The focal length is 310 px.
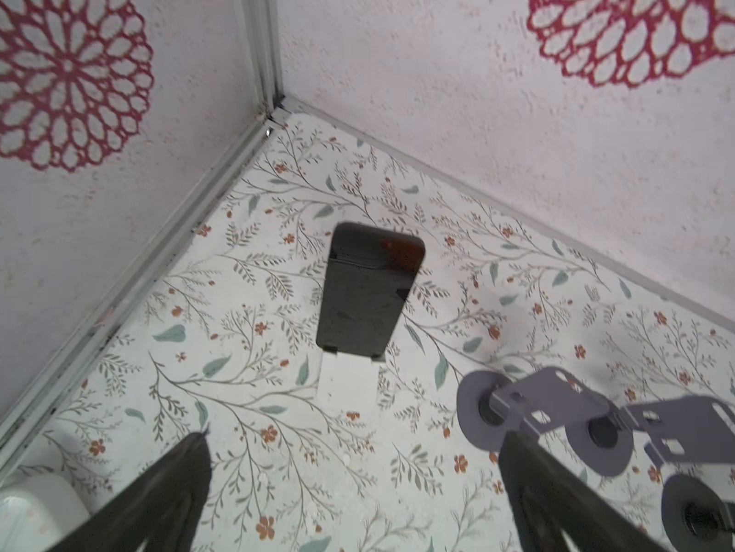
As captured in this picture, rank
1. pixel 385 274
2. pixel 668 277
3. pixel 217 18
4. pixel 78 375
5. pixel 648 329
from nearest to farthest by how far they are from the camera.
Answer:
pixel 385 274, pixel 78 375, pixel 217 18, pixel 648 329, pixel 668 277

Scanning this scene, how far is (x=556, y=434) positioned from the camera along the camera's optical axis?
0.35 meters

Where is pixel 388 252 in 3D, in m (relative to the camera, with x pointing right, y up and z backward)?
(0.015, 0.017, -0.229)

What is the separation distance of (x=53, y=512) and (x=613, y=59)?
2.112ft

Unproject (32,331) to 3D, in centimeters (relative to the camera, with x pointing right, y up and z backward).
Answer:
(-35.4, -5.5, -32.2)

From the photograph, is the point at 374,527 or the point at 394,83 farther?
the point at 394,83

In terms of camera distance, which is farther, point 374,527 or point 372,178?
point 372,178

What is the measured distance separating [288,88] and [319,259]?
282 millimetres

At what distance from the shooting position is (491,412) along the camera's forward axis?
34.9cm

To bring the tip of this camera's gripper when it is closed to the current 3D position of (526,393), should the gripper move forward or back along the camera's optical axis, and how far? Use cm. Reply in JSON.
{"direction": "forward", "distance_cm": 18.0}

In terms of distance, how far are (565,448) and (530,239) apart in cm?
24.8

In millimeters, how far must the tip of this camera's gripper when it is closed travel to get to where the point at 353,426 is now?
255

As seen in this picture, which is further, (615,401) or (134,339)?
(615,401)

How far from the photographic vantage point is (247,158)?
1.471 feet

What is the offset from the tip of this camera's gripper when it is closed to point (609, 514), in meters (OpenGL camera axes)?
(0.049, 0.005, 0.033)

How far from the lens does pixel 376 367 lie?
349 mm

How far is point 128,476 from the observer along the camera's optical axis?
0.29 m

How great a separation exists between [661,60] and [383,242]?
30.7 cm

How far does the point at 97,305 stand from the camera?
1.202 ft

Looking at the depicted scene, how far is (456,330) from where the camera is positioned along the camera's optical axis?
382 millimetres

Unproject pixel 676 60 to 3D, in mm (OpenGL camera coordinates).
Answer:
(276, 180, -276)

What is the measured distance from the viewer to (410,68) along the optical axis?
374 mm

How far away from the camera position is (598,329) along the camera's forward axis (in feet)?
1.33

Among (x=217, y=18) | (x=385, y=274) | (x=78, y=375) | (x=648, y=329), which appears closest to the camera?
(x=385, y=274)

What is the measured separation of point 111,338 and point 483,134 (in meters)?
0.49

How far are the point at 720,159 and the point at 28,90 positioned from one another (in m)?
0.63

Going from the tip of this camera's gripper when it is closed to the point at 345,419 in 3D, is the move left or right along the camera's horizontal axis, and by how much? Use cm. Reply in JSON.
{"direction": "left", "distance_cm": 2.3}
